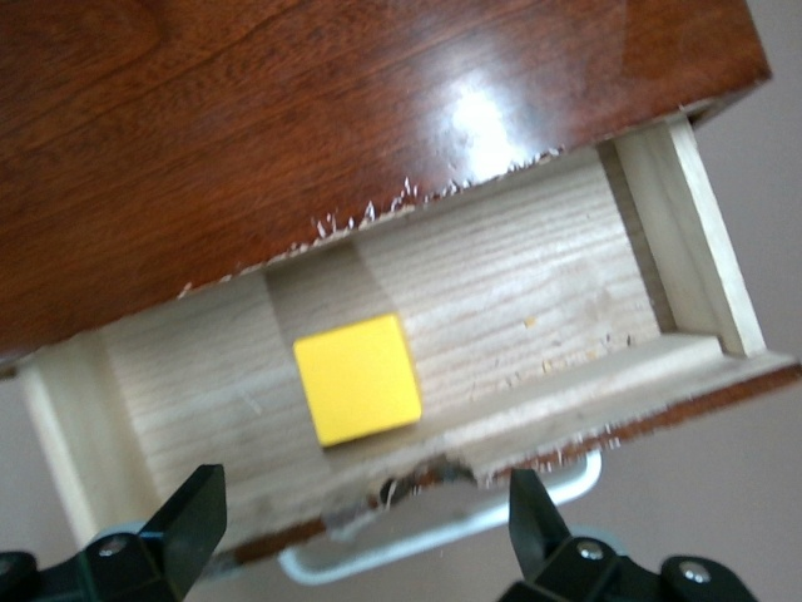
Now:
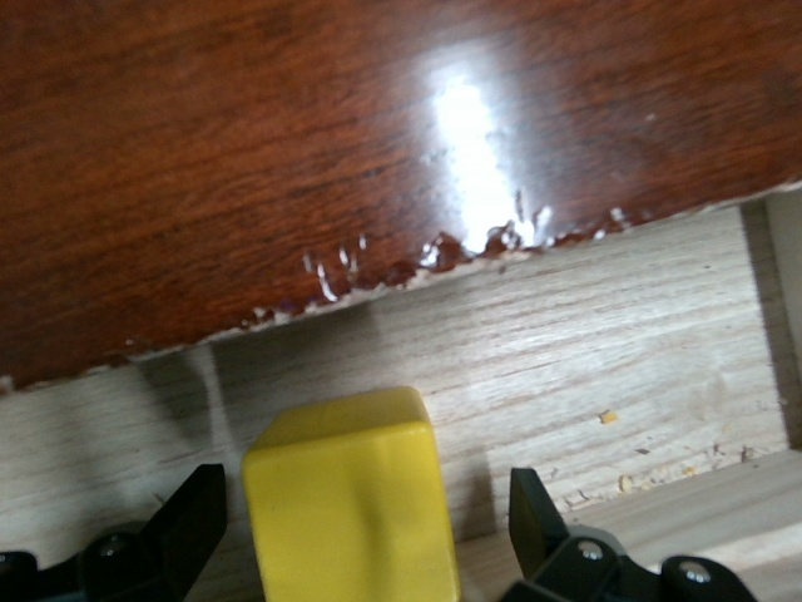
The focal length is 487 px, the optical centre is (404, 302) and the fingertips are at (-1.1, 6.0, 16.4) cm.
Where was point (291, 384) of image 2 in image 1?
[321, 316]
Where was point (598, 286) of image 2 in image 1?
[513, 236]
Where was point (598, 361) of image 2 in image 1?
[519, 286]
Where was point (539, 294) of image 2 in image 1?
[474, 245]
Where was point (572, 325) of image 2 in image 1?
[498, 263]
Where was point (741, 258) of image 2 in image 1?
[611, 208]
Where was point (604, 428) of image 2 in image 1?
[528, 330]
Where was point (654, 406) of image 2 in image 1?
[561, 313]
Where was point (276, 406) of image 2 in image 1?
[314, 330]
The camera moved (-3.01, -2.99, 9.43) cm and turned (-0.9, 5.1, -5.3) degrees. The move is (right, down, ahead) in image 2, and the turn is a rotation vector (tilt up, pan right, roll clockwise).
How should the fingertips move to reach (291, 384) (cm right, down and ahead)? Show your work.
Match in image 1: (321, 316)
Lens distortion: small
Corrected for the turn = (321, 316) rotated by (0.9, -5.1, 5.3) degrees = (275, 299)
Disparity in y = 299 - 384 = -85 px
Pixels from centre = 299 - 302 = -3 px
Depth = (focal length · move down - pixels from centre · move ahead) / disparity = (487 · (-2.99) - (-3) · 9.43) / (-85) = (-1456.13 - (-28.29)) / (-85) = -1427.84 / (-85) = 16.8 cm
Right of the camera = (x - centre x) · depth / focal length = (291 - 404) · 16.8 / 487 = -3.9 cm
Down from the camera = (y - centre y) · depth / focal length = (384 - 302) · 16.8 / 487 = 2.8 cm
Offset = (right, down, depth) - fingertips = (-3.9, 2.8, 16.8) - (-1.1, 6.0, 16.4) = (-2.8, -3.2, 0.4) cm
Would the fingertips close on that exact spot? no
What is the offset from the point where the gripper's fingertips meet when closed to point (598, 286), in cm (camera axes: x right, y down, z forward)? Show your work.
Match in image 1: (513, 236)
Lens distortion: small
Corrected for the turn = (513, 236) rotated by (0.9, -5.1, 5.3) degrees = (474, 238)
Disparity in x = 474 - 598 = -124 px
Pixels from centre = 474 - 404 = 70 px
Depth = (focal length · move right - pixels from centre · move ahead) / disparity = (487 · (-3.01) - 70 · 9.43) / (-124) = (-1465.87 - 660.1) / (-124) = -2125.97 / (-124) = 17.1 cm
Right of the camera = (x - centre x) · depth / focal length = (598 - 404) · 17.1 / 487 = 6.8 cm
Down from the camera = (y - centre y) · depth / focal length = (286 - 302) · 17.1 / 487 = -0.6 cm
Offset = (right, down, depth) - fingertips = (6.8, -0.6, 17.1) - (-1.1, 6.0, 16.4) = (7.9, -6.6, 0.7) cm
Would the fingertips close on that exact spot? no
